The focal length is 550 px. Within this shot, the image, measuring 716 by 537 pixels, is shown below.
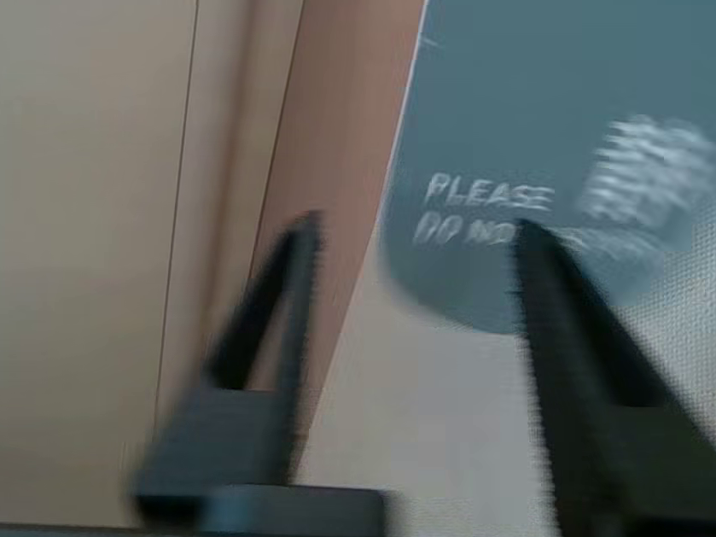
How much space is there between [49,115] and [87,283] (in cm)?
18.2

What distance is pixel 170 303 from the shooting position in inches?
25.56

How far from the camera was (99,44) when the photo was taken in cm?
48.0

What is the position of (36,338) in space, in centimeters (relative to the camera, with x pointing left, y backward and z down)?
(34.9, -60.2, 7.6)

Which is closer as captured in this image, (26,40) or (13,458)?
(26,40)

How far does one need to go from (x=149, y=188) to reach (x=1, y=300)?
7.41 inches

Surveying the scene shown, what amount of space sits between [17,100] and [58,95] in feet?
0.107

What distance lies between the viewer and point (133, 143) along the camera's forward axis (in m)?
0.538

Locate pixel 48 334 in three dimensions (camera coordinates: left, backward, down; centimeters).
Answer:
(33.8, -60.5, 7.2)

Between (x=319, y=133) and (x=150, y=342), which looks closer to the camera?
(x=319, y=133)

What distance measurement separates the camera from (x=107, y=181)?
54.7 cm

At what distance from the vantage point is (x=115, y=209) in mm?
565

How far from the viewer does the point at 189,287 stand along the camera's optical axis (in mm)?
650

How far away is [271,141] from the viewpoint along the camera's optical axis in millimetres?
602

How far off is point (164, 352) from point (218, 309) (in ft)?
0.273

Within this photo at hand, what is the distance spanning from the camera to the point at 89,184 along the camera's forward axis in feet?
1.774

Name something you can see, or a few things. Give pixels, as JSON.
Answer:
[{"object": "sign", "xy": [543, 78]}]
